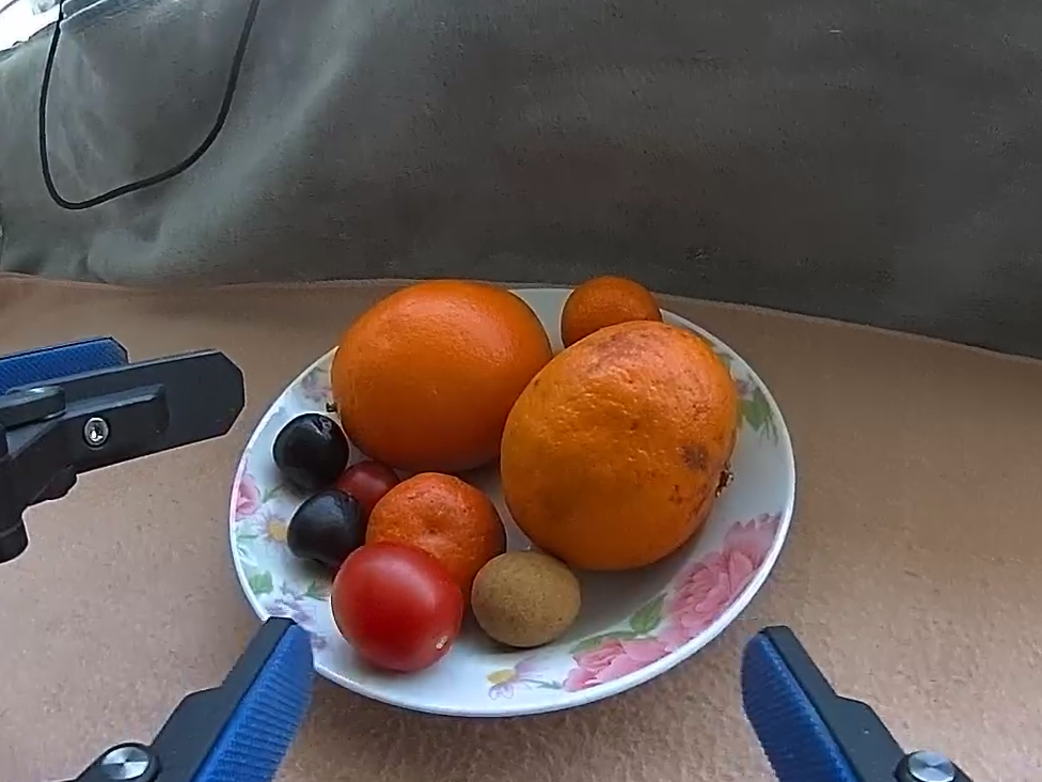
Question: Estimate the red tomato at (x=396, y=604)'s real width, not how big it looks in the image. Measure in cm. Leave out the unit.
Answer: 3.2

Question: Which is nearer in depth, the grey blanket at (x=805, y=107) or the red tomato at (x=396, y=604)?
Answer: red tomato

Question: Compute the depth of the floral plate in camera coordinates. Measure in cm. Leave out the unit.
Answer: 16.6

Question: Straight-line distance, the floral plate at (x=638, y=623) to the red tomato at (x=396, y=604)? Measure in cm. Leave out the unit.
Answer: 6.3

